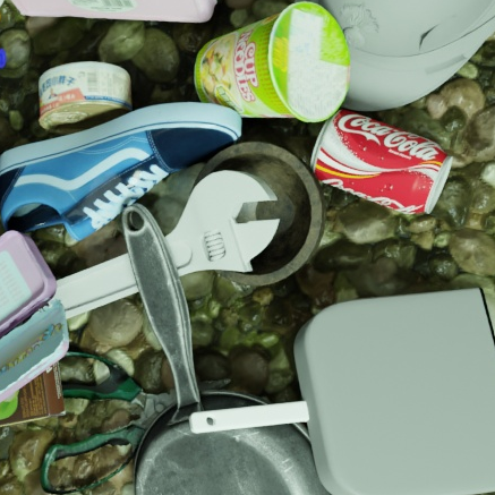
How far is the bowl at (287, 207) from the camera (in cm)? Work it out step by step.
Opposite edges: (260, 142), (260, 287)
Real span ≈ 12.5 cm
Span in pixels = 287 − 142 = 145 px
Focal length ≈ 1040 px
Distance from the camera = focal length × real span ÷ span in pixels = 1040 × 12.5 ÷ 145 = 89.7 cm
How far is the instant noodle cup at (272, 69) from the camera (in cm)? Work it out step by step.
Opposite edges: (195, 61), (349, 61)
Real span ≈ 13.2 cm
Span in pixels = 349 − 195 = 154 px
Distance from the camera = focal length × real span ÷ span in pixels = 1040 × 13.2 ÷ 154 = 89.1 cm
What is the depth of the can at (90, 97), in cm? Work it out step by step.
Opposite edges: (38, 97), (131, 97)
Real span ≈ 8.4 cm
Span in pixels = 131 − 38 = 93 px
Distance from the camera = focal length × real span ÷ span in pixels = 1040 × 8.4 ÷ 93 = 93.9 cm
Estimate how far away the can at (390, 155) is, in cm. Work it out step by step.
Opposite edges: (316, 139), (443, 187)
Real span ≈ 11.4 cm
Span in pixels = √((443 − 316)² + (187 − 139)²) = 136 px
Distance from the camera = focal length × real span ÷ span in pixels = 1040 × 11.4 ÷ 136 = 87.2 cm
